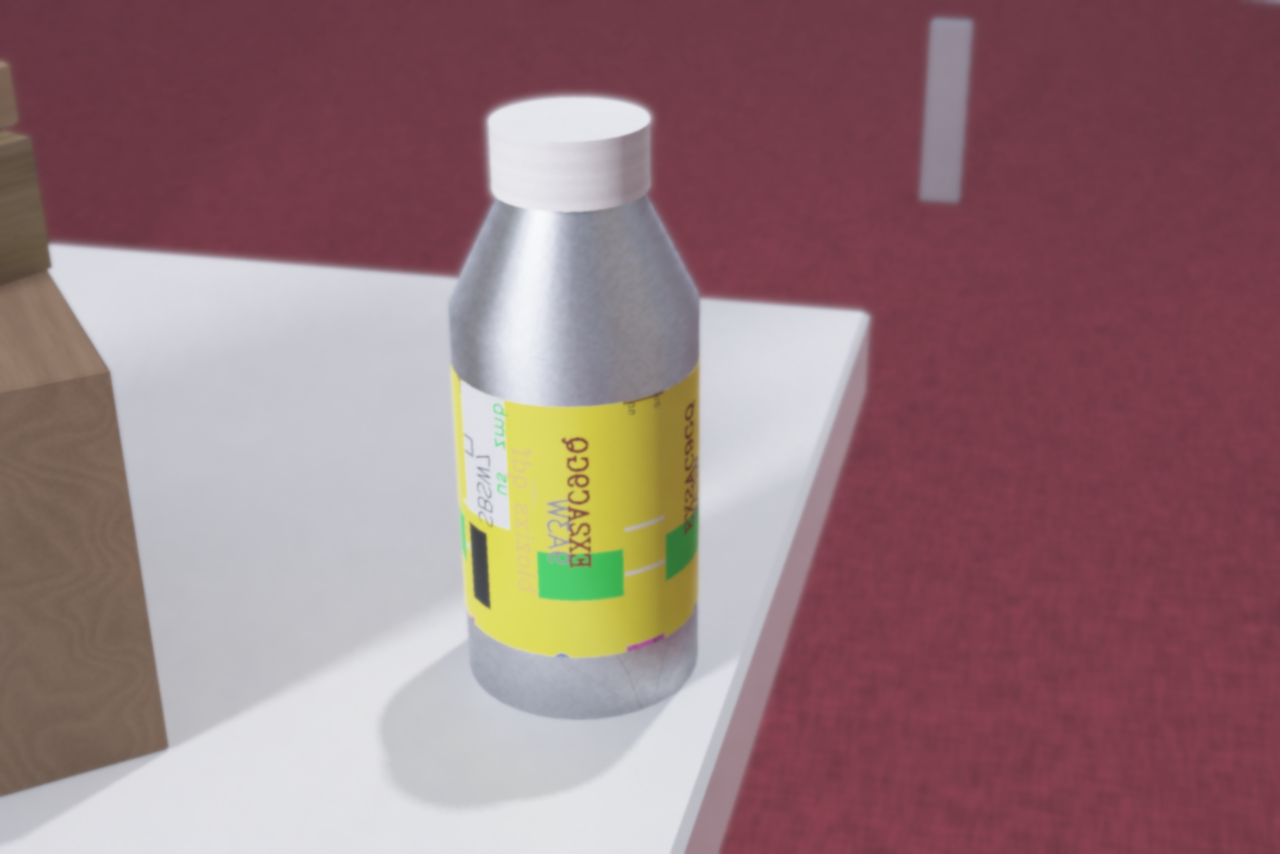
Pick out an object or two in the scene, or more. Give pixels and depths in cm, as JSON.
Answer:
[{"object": "bottle", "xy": [577, 420], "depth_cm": 32.0}]

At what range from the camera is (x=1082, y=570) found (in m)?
1.902

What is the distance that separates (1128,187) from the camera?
311.4cm

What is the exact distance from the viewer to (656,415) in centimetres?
32.5

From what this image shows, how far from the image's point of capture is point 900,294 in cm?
265.1

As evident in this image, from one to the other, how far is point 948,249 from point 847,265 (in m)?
0.187

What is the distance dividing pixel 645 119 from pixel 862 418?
1959 mm

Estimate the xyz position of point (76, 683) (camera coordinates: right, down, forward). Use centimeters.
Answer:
(-10.6, 4.8, 32.6)

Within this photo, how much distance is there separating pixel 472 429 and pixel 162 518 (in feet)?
0.427

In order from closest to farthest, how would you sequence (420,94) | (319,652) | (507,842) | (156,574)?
(507,842)
(319,652)
(156,574)
(420,94)

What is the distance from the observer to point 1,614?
1.028ft

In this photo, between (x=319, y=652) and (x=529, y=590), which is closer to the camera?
(x=529, y=590)

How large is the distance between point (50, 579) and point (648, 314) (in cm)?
11.9

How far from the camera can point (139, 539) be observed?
0.417 m

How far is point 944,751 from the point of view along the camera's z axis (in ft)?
5.275

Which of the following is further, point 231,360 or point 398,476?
point 231,360

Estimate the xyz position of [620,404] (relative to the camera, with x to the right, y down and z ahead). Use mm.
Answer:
(-4, -4, 320)

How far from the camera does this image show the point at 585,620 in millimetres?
339
